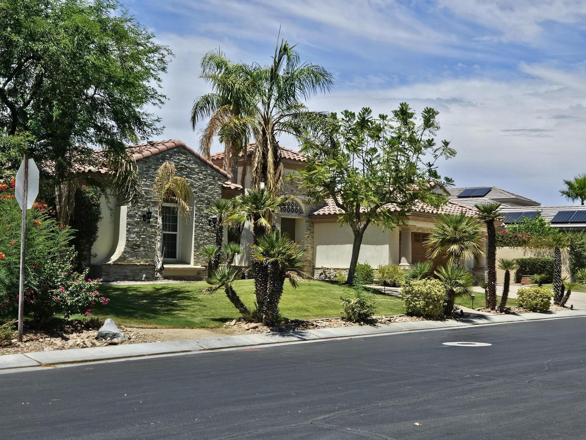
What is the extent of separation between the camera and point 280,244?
48.0 ft

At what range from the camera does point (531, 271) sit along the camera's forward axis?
32.3m

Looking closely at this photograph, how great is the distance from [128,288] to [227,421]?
14044mm

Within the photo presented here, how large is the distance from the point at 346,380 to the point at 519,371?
3.18m

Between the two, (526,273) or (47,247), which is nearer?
(47,247)

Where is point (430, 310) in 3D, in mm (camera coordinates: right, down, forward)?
(4316, 2851, 18375)

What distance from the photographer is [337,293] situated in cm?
2183

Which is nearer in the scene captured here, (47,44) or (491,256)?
(47,44)

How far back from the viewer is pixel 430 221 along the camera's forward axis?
30.1 m

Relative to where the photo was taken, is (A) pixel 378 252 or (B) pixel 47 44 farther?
(A) pixel 378 252

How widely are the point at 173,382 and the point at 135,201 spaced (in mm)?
13282

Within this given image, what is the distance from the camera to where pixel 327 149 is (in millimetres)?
24047

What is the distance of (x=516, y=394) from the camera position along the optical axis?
26.8 ft

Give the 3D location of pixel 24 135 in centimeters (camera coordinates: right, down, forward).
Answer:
(-679, -213, 1478)

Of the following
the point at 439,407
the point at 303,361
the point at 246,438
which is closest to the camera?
the point at 246,438

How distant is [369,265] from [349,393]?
2044 centimetres

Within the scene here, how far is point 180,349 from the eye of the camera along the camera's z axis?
1221 cm

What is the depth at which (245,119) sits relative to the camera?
21141 mm

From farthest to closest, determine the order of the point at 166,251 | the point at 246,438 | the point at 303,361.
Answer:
the point at 166,251
the point at 303,361
the point at 246,438

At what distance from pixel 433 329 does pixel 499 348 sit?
3941 mm

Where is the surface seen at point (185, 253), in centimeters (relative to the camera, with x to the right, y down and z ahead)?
(-443, 139, 2417)

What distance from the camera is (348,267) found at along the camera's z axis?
95.6 feet

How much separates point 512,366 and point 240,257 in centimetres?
1676
